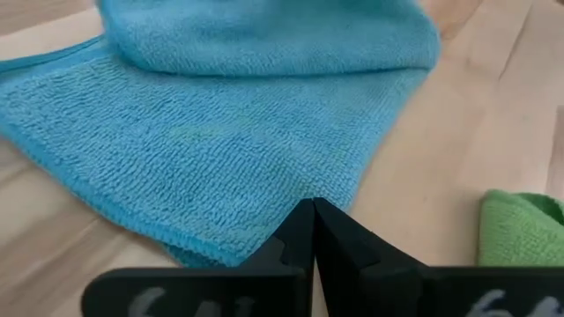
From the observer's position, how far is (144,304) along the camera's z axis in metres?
0.036

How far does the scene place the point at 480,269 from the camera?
35 mm

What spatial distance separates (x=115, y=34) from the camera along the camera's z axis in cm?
14.0

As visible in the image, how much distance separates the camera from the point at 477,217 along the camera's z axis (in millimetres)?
132

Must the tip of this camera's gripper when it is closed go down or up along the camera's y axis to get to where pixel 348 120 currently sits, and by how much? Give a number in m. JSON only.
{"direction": "up", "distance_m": 0.040}

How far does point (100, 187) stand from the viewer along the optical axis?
0.103 meters

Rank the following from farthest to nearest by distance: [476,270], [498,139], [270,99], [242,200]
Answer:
[498,139] → [270,99] → [242,200] → [476,270]

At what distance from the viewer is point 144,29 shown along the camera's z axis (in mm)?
141

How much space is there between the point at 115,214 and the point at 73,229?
1.4 cm

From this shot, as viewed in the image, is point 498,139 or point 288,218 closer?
point 288,218

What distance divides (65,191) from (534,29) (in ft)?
1.268

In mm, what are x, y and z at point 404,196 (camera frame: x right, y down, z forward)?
(56, 16, 131)

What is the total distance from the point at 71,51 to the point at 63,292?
0.112m

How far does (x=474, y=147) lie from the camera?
0.160m

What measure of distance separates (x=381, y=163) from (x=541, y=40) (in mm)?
249

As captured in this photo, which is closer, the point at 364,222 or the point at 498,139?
the point at 364,222

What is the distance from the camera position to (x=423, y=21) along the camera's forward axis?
0.570 ft

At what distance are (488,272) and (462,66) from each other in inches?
8.60

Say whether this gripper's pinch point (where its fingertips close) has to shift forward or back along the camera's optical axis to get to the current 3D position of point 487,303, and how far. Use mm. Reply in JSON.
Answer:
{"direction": "back", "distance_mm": 74}

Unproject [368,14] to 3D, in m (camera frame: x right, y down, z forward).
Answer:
(0.052, -0.091, 0.176)

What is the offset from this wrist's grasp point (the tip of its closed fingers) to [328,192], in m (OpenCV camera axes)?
(0.008, -0.006, 0.009)

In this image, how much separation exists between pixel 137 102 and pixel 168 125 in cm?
2.0

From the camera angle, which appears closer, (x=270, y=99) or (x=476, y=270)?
(x=476, y=270)

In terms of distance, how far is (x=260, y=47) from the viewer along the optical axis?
6.06 inches

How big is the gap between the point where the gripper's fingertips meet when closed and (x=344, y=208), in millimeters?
16

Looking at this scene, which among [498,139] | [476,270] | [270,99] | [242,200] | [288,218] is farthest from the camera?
[498,139]

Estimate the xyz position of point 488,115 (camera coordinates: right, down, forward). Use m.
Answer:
(0.130, -0.029, 0.180)
